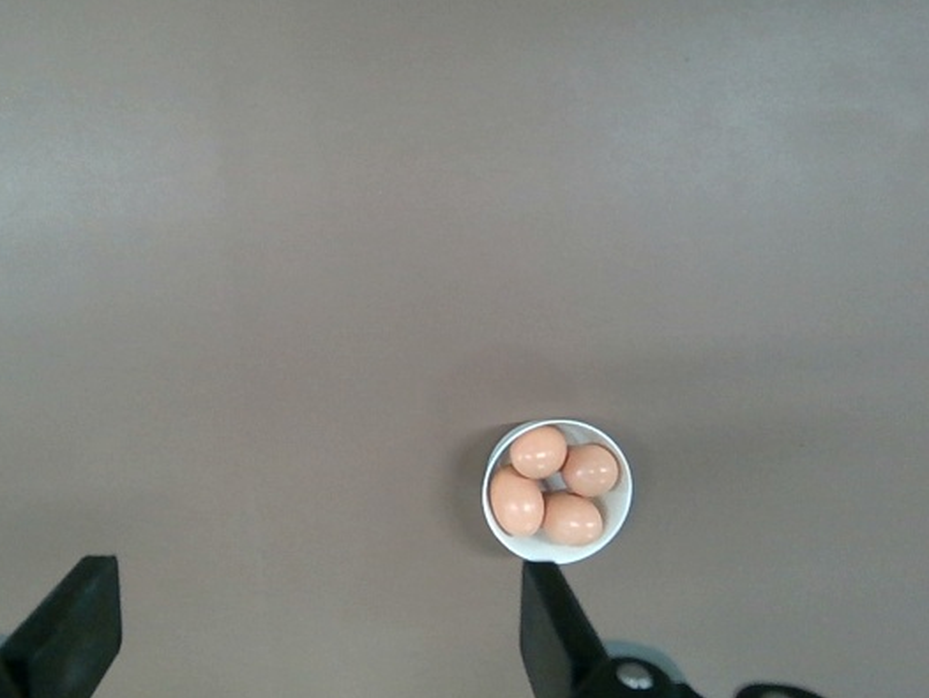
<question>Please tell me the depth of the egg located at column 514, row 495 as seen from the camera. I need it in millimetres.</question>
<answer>The distance from the camera to the egg located at column 514, row 495 comes out to 533 millimeters.</answer>
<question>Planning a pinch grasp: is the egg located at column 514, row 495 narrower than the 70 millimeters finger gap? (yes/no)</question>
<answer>yes</answer>
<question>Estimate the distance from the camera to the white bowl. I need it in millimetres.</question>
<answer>The white bowl sits 543 millimeters from the camera.</answer>
